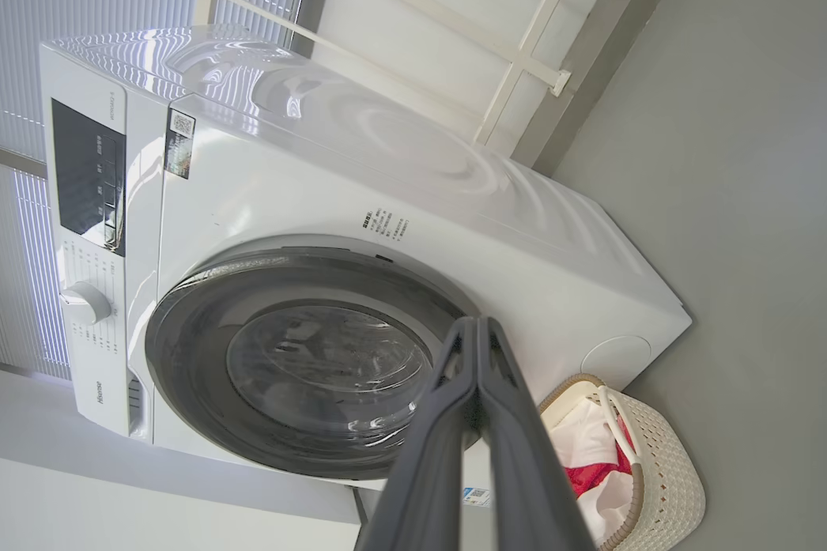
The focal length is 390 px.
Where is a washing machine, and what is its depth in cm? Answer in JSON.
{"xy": [290, 228], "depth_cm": 44.8}
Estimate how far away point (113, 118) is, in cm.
37.1
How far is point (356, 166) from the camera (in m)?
0.45
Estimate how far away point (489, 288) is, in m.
0.51
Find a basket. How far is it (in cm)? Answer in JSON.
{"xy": [670, 502], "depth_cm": 44.4}
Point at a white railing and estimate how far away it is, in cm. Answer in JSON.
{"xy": [515, 54], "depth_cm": 117.2}
